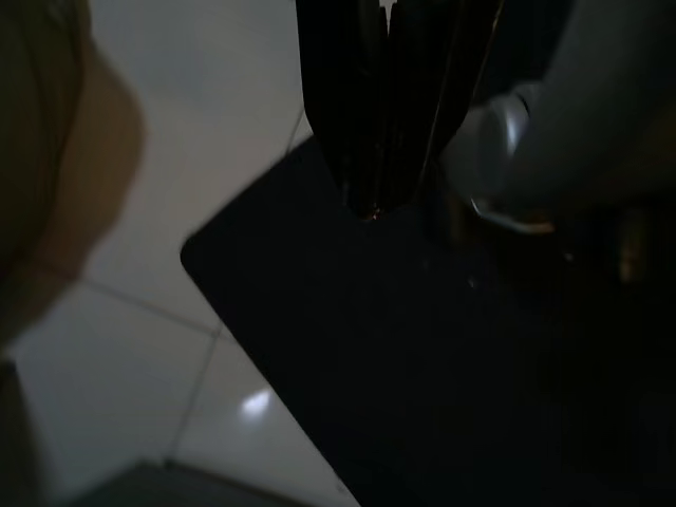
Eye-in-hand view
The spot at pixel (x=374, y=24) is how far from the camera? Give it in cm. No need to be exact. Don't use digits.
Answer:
seven centimetres
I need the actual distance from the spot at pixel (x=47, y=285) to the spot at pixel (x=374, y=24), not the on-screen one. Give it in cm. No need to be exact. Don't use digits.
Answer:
ninety-five centimetres
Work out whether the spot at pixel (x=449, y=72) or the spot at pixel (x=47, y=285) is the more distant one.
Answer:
the spot at pixel (x=47, y=285)
